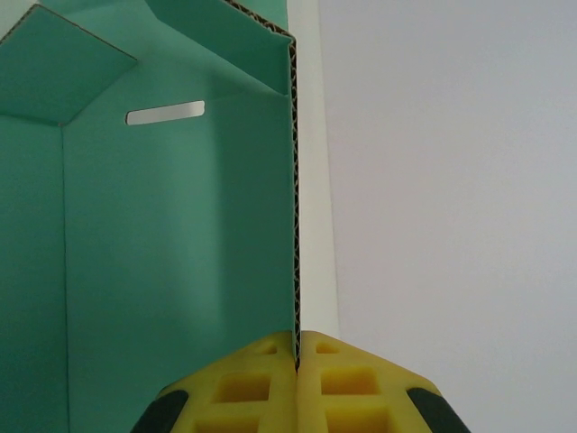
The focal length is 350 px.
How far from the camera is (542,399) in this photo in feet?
1.38

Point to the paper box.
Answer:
(180,253)

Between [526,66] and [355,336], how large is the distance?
1.325ft

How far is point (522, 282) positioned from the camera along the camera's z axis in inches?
16.38

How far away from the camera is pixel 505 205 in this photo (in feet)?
1.36

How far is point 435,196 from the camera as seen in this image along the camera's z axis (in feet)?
1.46

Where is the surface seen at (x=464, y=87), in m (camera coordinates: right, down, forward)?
(0.208, -0.152, 0.417)

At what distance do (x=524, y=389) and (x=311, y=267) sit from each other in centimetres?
30.2

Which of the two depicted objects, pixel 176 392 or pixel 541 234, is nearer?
pixel 176 392

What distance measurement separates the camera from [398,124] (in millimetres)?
453

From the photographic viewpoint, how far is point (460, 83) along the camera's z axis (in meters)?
0.42

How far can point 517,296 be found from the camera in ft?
1.38

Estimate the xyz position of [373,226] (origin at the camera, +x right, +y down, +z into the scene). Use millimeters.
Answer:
(114, 15, 485)

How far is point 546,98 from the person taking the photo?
38.7cm

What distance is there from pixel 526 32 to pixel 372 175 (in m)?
0.23

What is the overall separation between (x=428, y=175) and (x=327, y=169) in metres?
0.13

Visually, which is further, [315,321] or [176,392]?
[315,321]
